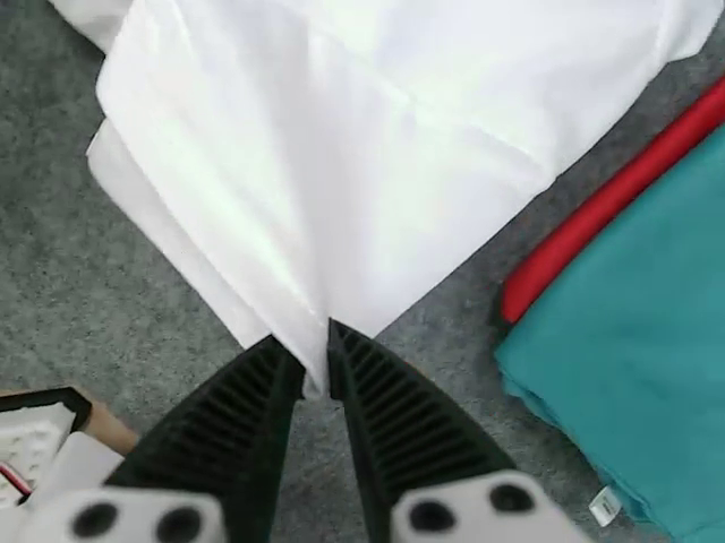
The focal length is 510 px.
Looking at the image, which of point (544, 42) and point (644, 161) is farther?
point (644, 161)

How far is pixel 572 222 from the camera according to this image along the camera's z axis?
0.708 ft

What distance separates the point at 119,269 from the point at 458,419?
17.1cm

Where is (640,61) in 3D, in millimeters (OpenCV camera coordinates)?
(99, -71, 179)

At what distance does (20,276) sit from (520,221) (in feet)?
0.70

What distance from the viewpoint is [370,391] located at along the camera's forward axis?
0.11 m

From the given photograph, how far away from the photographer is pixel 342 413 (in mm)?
248

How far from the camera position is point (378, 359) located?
0.12 meters

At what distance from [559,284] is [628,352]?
0.04 m

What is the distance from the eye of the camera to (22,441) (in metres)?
0.22

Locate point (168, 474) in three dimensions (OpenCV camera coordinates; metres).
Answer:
(-0.030, 0.034, 0.084)

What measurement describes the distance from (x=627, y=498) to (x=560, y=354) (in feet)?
0.31

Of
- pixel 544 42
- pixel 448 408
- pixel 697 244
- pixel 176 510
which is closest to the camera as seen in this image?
pixel 176 510

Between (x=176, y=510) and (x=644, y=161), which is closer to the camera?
(x=176, y=510)

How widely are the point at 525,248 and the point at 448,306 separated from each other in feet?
0.14

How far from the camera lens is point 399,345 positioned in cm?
24.0

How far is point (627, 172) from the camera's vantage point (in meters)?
0.21

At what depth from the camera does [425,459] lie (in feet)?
0.29

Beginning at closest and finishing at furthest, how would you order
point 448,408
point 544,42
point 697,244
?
point 448,408 → point 544,42 → point 697,244

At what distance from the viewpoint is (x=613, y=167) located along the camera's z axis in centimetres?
22.1

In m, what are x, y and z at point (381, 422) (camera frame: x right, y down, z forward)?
(0.005, 0.030, 0.098)

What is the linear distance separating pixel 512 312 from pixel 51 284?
19.3 cm
